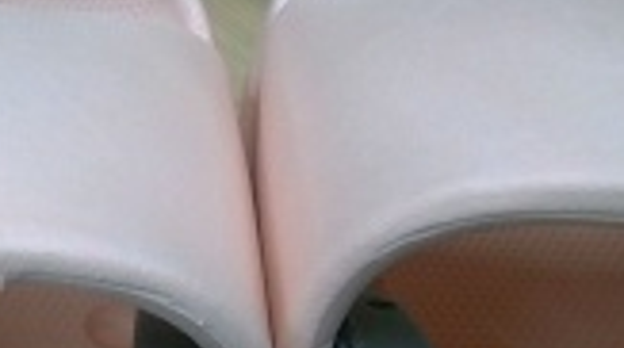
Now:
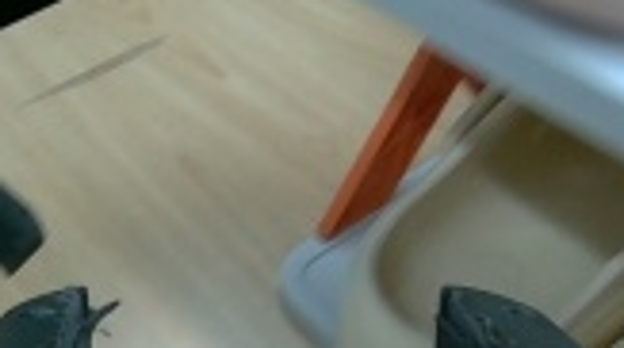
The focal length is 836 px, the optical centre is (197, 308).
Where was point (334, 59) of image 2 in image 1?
out of view
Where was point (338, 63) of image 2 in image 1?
out of view
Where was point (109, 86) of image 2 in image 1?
out of view
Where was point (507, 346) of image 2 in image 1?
on the gripper
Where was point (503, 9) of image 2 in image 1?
out of view
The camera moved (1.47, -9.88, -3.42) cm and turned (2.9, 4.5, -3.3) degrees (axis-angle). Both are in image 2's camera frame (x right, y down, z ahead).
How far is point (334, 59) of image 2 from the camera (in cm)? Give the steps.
Same point in image 1: out of view, so can't triangulate
Estimated depth ≈ 44.5 cm
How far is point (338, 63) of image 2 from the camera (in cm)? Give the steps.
Same point in image 1: out of view, so can't triangulate
Estimated depth ≈ 44.4 cm
